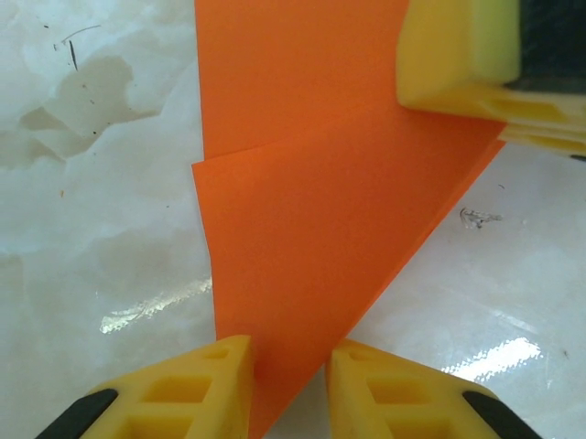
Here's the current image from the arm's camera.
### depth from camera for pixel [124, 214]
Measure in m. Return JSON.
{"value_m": 0.113}

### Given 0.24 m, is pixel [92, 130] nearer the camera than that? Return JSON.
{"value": true}

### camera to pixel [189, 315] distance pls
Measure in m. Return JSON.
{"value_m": 0.111}

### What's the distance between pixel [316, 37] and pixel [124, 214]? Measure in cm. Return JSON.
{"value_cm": 8.0}

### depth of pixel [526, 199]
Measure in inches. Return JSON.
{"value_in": 4.3}

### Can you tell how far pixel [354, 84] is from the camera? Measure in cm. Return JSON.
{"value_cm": 10.4}

